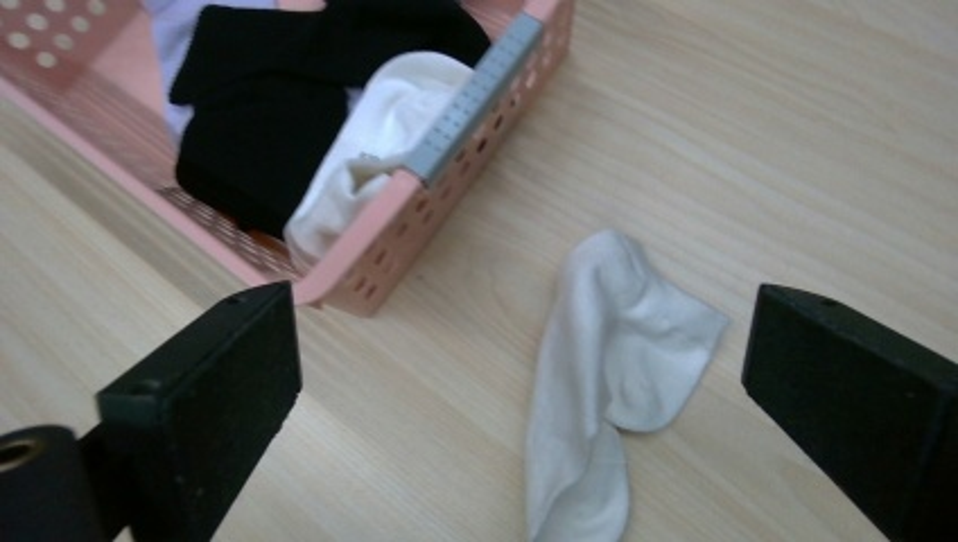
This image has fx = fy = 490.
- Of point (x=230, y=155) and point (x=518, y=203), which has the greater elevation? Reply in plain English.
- Point (x=230, y=155) is higher.
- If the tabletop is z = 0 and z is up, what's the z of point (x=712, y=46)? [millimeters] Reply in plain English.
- It's 0 mm up.
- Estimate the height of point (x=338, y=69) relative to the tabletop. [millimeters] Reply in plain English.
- Its height is 24 mm.
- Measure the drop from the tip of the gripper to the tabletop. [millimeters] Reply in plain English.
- The drop is 127 mm.
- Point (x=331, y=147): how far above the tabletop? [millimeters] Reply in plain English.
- Its height is 20 mm.
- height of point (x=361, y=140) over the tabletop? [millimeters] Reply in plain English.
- Its height is 20 mm.
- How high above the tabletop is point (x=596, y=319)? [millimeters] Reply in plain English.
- It's 20 mm up.
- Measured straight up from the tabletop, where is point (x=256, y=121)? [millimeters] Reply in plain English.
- Its height is 30 mm.
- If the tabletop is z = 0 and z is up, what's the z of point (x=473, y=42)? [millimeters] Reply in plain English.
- Its height is 18 mm.
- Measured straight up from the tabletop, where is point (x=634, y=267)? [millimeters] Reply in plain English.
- Its height is 19 mm.
